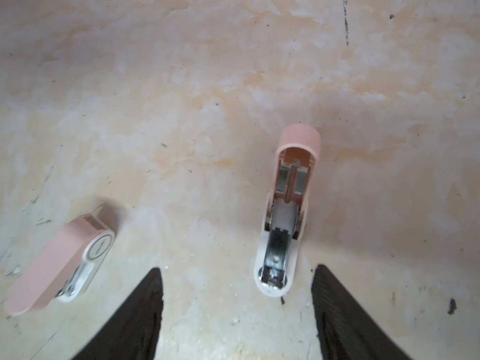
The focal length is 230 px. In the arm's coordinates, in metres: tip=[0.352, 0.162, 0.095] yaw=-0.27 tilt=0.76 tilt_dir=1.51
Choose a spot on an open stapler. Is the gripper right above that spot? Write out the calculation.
Open stapler: at (289, 213)
Going straight down, the gripper lands at: (254, 254)
Gap right in the picture ~ 0.026 m
Gap up in the picture ~ 0.027 m
Picture right, in the arm's axes = (cos(yaw), sin(yaw)) = (cos(-0.27), sin(-0.27)) = (0.964, -0.267)
Picture up, in the arm's axes = (-sin(yaw), cos(yaw)) = (0.267, 0.964)
Move = gap right * picture right + gap up * picture up = 0.026 * (0.964, -0.267) + 0.027 * (0.267, 0.964) = (0.032, 0.019) m
New position = tip + move = (0.352, 0.162) + (0.032, 0.019) = (0.384, 0.181) m
Length of the move = sqrt(0.032**2 + 0.019**2) = 0.037 m
Lined up (within 0.02 m)? 0.037 >= 0.02, so no
